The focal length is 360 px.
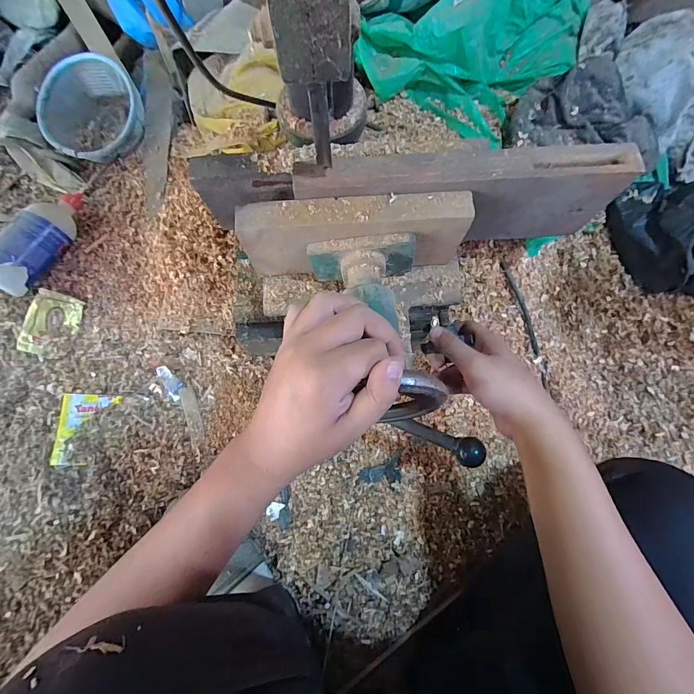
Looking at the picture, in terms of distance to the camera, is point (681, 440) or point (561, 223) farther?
point (681, 440)

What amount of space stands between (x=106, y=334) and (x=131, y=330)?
0.042m

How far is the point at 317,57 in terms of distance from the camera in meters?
0.191

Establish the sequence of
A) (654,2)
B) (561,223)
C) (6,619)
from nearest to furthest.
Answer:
(561,223)
(6,619)
(654,2)

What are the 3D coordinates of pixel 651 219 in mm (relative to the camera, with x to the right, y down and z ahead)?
(438, -184, 523)

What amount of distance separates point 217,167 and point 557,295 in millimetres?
512

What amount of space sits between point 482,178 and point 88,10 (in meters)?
0.851

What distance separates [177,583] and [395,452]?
32.5 centimetres

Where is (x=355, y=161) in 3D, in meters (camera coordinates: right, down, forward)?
(0.008, -0.166, 0.326)

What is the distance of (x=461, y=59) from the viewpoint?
0.505 meters

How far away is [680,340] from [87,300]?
944 millimetres

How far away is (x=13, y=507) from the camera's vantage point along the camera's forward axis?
1.695 feet

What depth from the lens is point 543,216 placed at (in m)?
0.373

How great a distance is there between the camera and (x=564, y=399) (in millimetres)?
516

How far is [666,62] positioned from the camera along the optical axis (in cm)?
51.2

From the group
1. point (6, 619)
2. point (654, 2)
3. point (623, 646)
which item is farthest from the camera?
point (654, 2)

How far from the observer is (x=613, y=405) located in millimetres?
540

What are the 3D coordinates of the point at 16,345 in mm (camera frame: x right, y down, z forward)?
(-522, -2, 574)

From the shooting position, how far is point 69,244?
1.994ft

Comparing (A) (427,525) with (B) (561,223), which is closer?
(B) (561,223)

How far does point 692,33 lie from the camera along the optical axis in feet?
1.662

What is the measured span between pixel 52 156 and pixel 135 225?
23.4 centimetres

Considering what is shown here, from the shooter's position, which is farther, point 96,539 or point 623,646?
point 96,539
